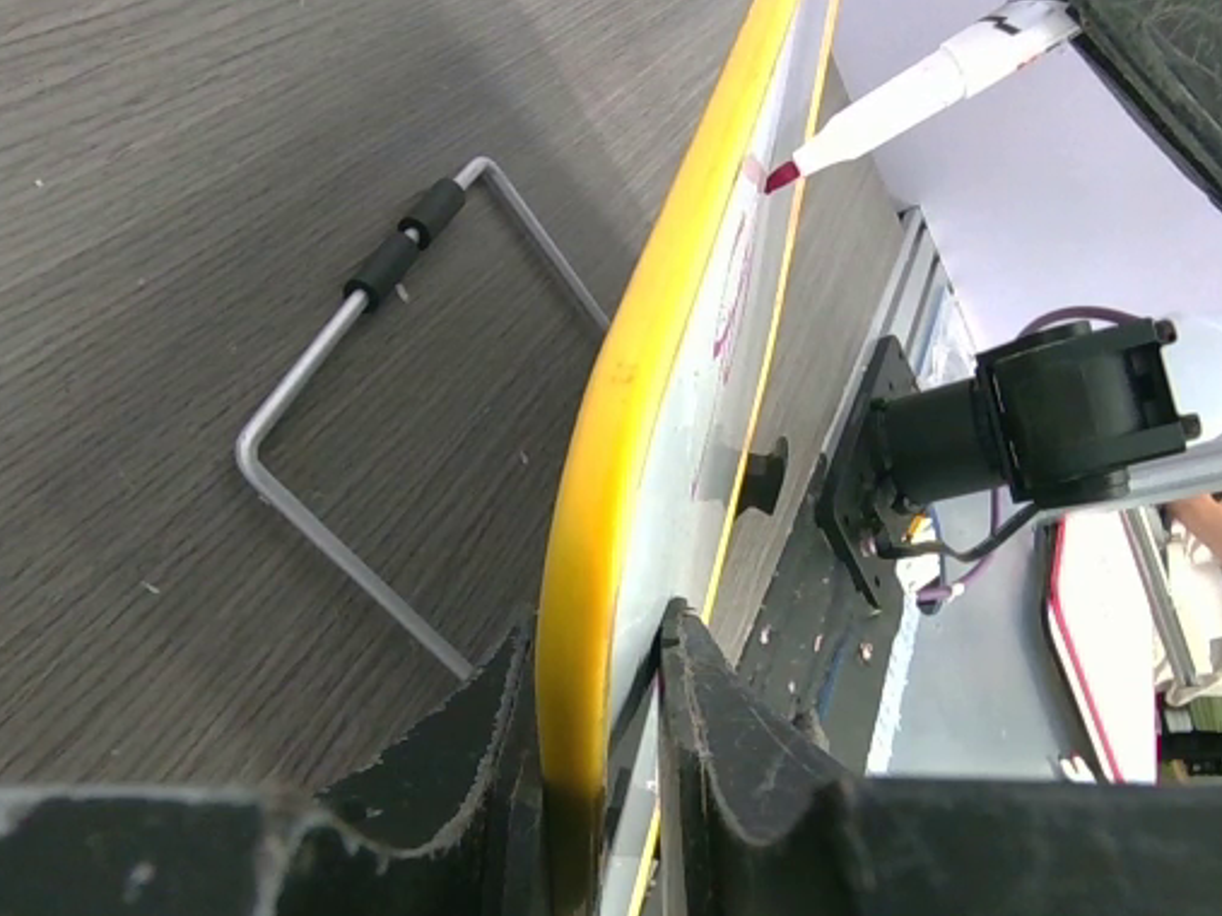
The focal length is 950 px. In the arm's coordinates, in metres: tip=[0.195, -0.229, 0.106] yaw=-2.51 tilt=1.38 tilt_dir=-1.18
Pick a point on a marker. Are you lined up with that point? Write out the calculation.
Marker: pixel (1032, 25)
Where the gripper would land, going straight down: (263, 704)
Gap right in the picture ~ 0.014 m
Gap up in the picture ~ 0.089 m
Picture right, in the arm's axes = (cos(yaw), sin(yaw)) = (cos(-2.51), sin(-2.51)) = (-0.807, -0.590)
Picture up, in the arm's axes = (-sin(yaw), cos(yaw)) = (0.590, -0.807)
Move = gap right * picture right + gap up * picture up = 0.014 * (-0.807, -0.590) + 0.089 * (0.590, -0.807) = (0.041, -0.080) m
Target = tip + move = (0.195, -0.229) + (0.041, -0.080) = (0.236, -0.309) m
Distance to move = sqrt(0.041**2 + (-0.080)**2) = 0.090 m
Lined up (within 0.02 m)? 0.090 >= 0.02, so no
